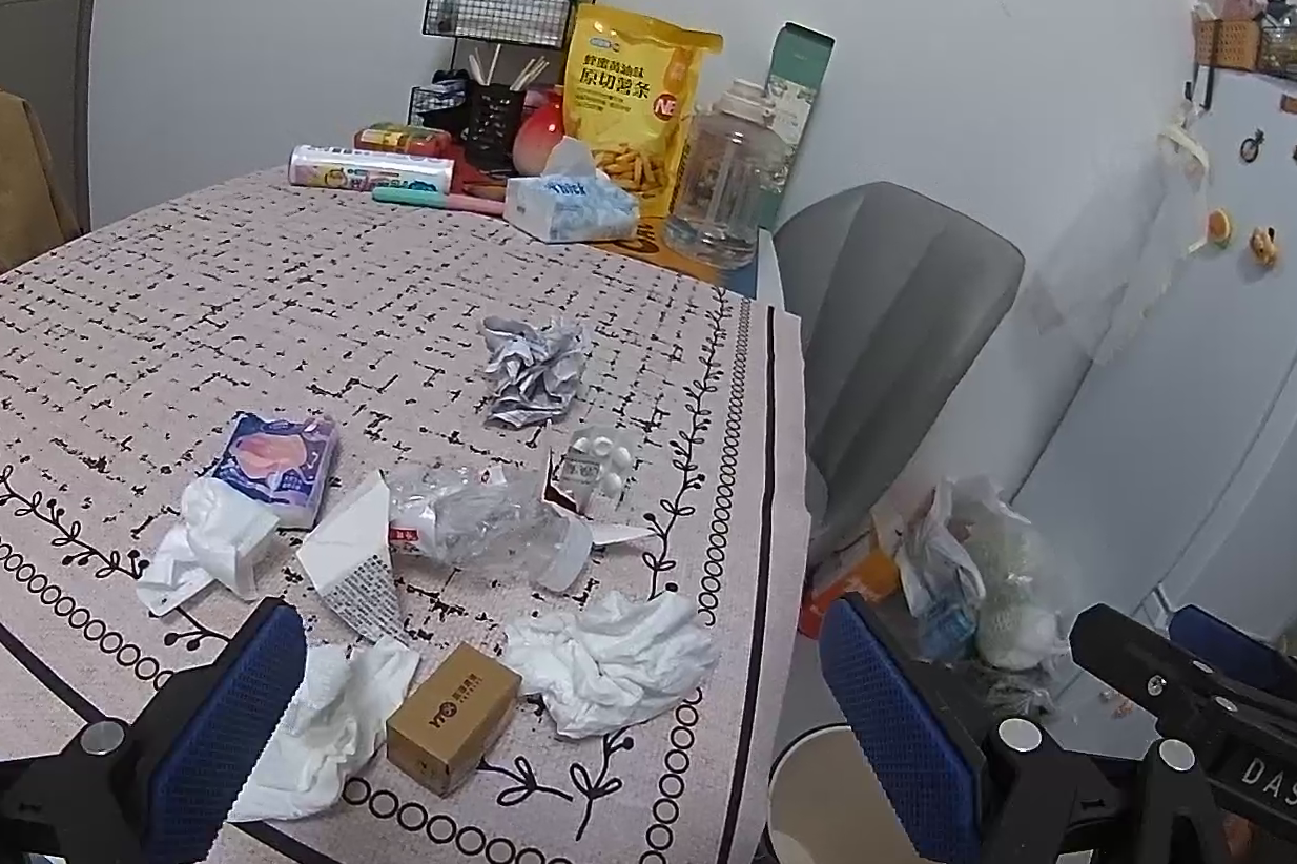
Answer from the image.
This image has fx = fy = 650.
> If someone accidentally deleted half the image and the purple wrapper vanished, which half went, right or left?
left
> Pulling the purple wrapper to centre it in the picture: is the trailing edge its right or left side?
left
